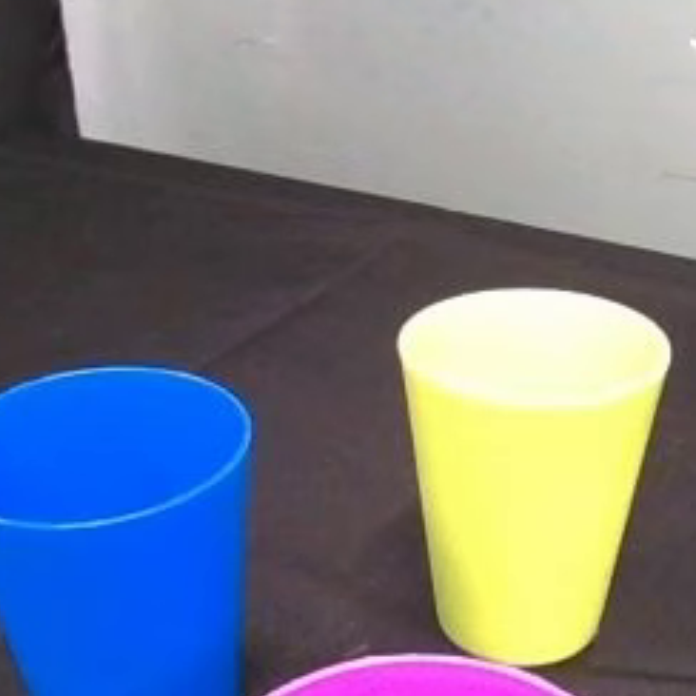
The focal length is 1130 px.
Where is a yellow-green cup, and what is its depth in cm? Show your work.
Pixel: (500, 463)
Edges: (415, 444), (633, 502)
Size in the image = sqrt((633 - 415)^2 + (502 - 444)^2) = 226 px
Actual size: about 5.3 cm
Depth = focal length * actual size / size in the image = 1130 * 5.3 / 226 = 26.5 cm
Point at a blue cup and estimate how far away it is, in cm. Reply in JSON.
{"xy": [95, 483], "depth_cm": 26.7}
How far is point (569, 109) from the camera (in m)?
0.799
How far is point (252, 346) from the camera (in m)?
0.453
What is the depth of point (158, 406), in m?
0.260
